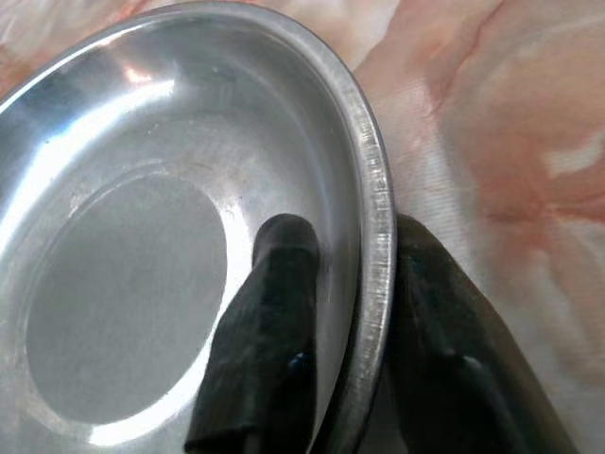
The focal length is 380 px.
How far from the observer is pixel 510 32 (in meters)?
0.118

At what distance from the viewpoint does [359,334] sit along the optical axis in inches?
2.66

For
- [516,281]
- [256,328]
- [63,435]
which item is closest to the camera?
[256,328]

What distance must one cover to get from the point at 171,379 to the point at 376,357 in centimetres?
7.3

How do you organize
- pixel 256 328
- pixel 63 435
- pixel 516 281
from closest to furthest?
pixel 256 328 < pixel 516 281 < pixel 63 435

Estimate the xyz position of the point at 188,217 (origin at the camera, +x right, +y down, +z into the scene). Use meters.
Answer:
(-0.040, -0.002, 0.133)

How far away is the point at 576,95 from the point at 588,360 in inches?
2.79

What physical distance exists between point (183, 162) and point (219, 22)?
0.167 ft

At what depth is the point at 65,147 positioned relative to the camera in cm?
16.6

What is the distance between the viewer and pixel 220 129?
14.3cm

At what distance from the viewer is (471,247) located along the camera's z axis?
98mm

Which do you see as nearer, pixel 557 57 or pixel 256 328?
pixel 256 328

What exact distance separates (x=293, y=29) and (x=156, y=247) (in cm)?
8.4

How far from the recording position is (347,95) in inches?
3.58

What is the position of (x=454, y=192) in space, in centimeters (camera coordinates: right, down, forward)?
(4.2, -0.9, 10.5)

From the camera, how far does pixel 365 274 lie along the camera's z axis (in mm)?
71

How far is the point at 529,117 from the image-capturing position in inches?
4.19

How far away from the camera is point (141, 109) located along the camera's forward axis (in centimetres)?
15.7

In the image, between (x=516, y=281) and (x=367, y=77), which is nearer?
(x=516, y=281)

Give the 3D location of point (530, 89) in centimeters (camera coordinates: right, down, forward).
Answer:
(6.6, -3.9, 11.0)

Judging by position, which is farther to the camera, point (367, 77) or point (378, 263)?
point (367, 77)

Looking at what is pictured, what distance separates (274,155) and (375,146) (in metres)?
0.052

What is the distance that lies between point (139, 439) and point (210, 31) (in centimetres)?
13.0
